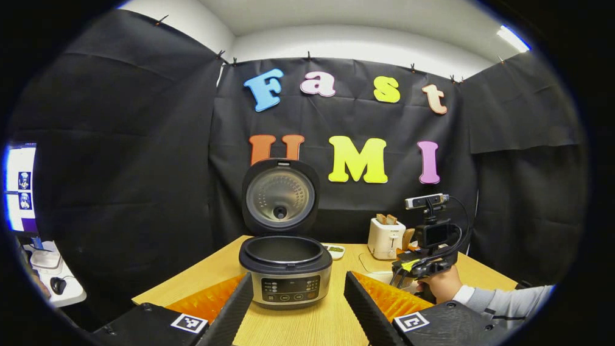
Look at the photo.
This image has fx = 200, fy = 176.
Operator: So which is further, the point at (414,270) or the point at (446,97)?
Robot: The point at (446,97)
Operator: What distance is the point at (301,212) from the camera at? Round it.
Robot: 55 cm
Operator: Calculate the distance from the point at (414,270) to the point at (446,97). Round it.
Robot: 129 cm
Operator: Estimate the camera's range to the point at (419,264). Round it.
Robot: 31 cm
